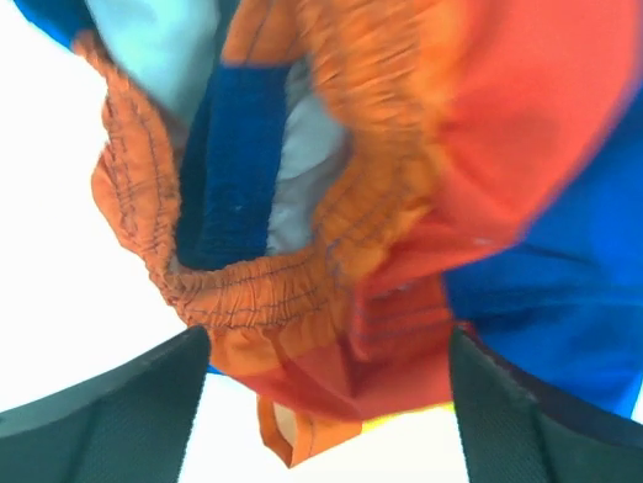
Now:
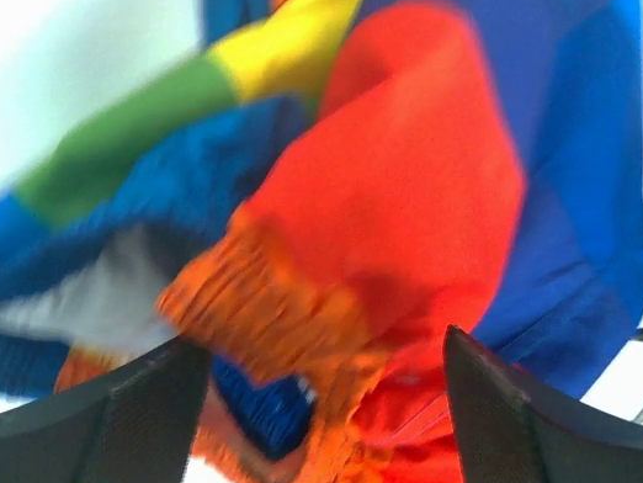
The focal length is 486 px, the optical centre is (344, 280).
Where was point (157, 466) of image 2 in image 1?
on the gripper
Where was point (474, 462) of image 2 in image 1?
on the gripper
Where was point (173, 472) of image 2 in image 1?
on the gripper
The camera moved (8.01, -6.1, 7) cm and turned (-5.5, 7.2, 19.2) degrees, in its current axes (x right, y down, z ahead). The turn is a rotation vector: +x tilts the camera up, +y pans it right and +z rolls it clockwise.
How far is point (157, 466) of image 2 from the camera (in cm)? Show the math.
Match in image 1: it moves with the camera, so can't triangulate
Depth by eye ~ 10.7 cm
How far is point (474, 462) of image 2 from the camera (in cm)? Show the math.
Match in image 1: it moves with the camera, so can't triangulate
Depth by eye ~ 11.4 cm
